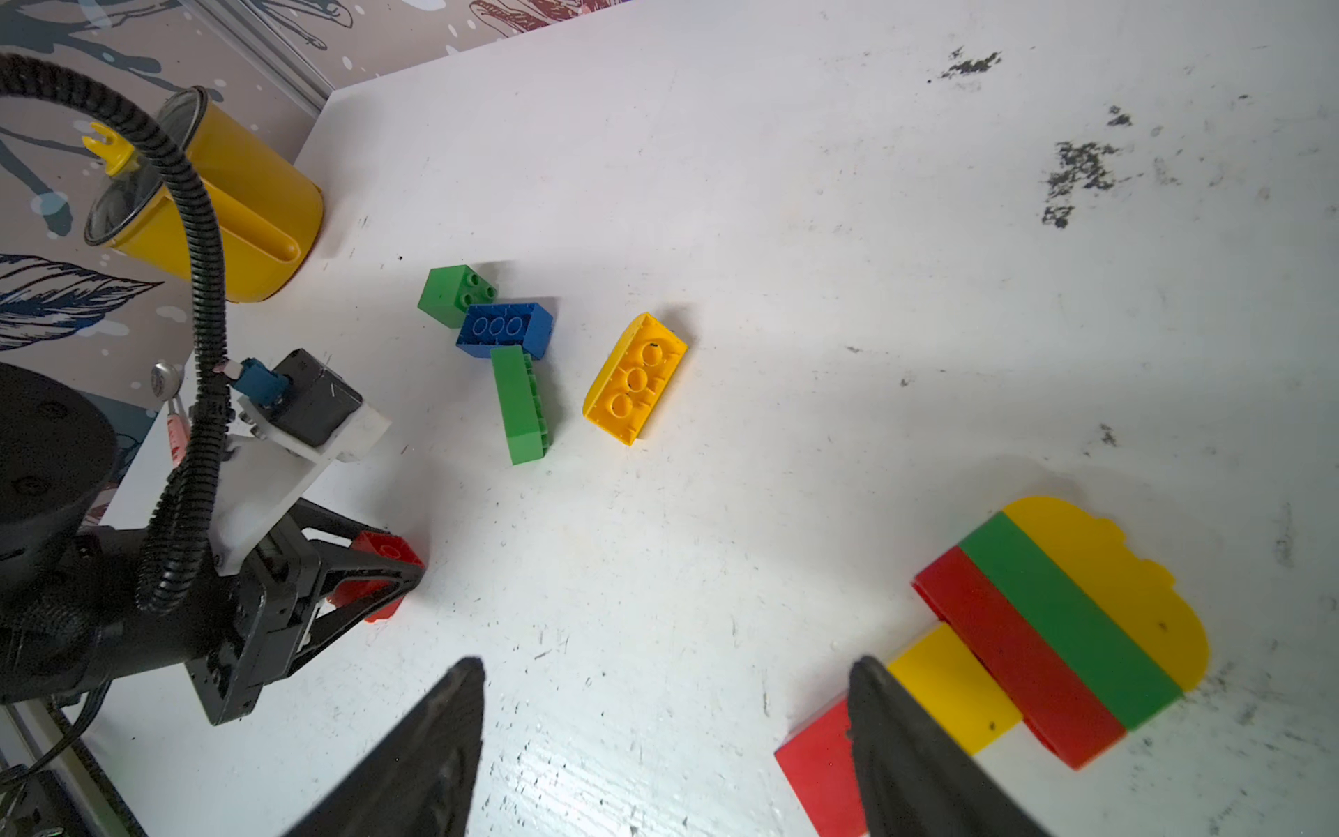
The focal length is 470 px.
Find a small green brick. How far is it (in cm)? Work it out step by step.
Pixel: (457, 289)
Endpoints: (438, 321), (472, 269)
Span in pixels = sqrt((472 - 438)^2 + (321 - 269)^2) = 62 px
Physical span ≈ 4.6 cm
Distance = focal length * physical span / span in pixels = 470 * 4.6 / 62 = 34.9 cm
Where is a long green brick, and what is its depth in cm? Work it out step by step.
Pixel: (1113, 667)
Endpoints: (1047, 641), (1091, 599)
Span in pixels = sqrt((1091 - 1047)^2 + (641 - 599)^2) = 61 px
Physical span ≈ 1.9 cm
Distance = focal length * physical span / span in pixels = 470 * 1.9 / 61 = 14.6 cm
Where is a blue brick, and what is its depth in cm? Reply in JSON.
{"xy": [518, 323], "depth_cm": 32.5}
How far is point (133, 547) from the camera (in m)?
0.198
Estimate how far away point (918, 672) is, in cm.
16.3
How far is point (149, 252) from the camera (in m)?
0.435
